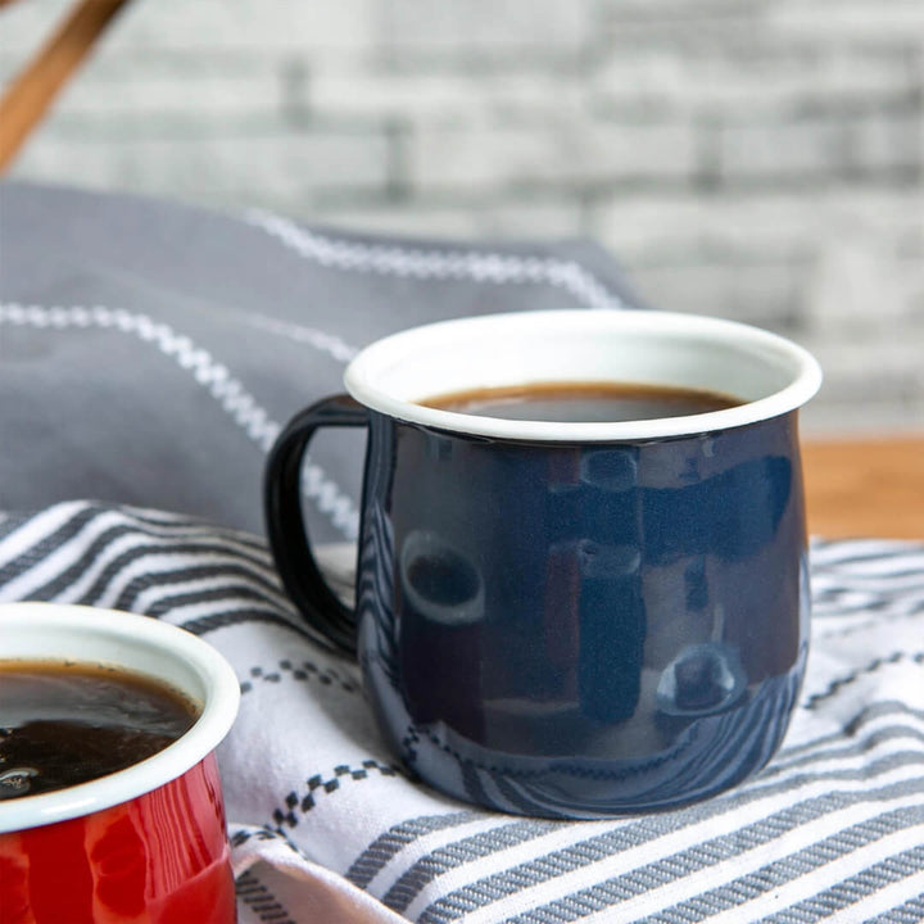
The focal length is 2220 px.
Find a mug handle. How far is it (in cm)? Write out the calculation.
Position in the image: (294, 522)
Opposite edges: (302, 412), (315, 628)
Size in pixels = sqrt((315 - 302)**2 + (628 - 412)**2) = 216 px
Physical size ~ 4.2 cm
Depth = focal length * physical size / size in pixels = 2220 * 4.2 / 216 = 43.2 cm
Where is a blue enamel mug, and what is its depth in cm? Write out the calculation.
Position in the image: (569, 561)
Opposite edges: (303, 411), (796, 696)
Size in pixels = sqrt((796 - 303)**2 + (696 - 411)**2) = 569 px
Physical size ~ 9.8 cm
Depth = focal length * physical size / size in pixels = 2220 * 9.8 / 569 = 38.2 cm
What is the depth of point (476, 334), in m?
0.43
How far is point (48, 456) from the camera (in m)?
0.52
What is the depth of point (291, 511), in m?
0.43
